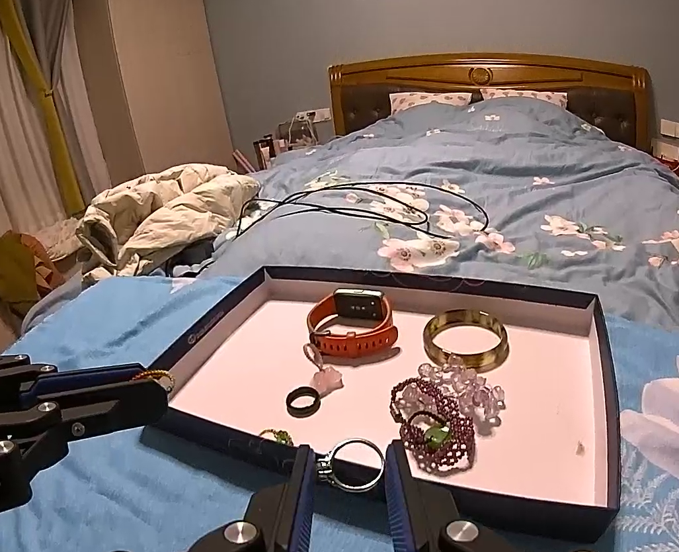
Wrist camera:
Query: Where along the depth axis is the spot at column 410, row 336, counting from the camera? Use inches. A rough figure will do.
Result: Estimated at 12 inches.
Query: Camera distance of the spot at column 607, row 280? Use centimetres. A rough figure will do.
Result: Looks like 53 centimetres.
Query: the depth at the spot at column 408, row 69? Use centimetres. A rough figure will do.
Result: Roughly 207 centimetres.
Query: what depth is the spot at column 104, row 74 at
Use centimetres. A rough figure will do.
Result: Estimated at 206 centimetres.
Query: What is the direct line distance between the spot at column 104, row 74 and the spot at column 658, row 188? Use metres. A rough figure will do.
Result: Just about 2.82 metres.
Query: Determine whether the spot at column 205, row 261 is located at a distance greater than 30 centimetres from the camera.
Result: Yep
